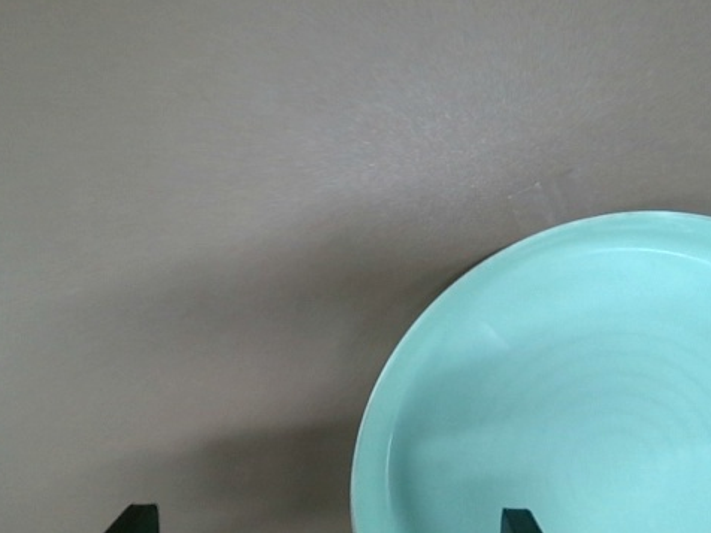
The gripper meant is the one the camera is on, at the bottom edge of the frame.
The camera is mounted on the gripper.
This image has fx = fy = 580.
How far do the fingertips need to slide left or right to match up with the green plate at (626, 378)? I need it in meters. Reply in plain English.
Measured left/right from the fingertips, the green plate at (626, 378) sits 0.10 m right.
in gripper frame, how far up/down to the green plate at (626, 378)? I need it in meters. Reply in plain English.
The TCP, moving up or down in the gripper's frame to center on the green plate at (626, 378), needs to go 0.03 m up.
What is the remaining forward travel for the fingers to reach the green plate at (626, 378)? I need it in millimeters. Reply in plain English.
The forward distance from the fingertips along the gripper's axis to the green plate at (626, 378) is 34 mm.
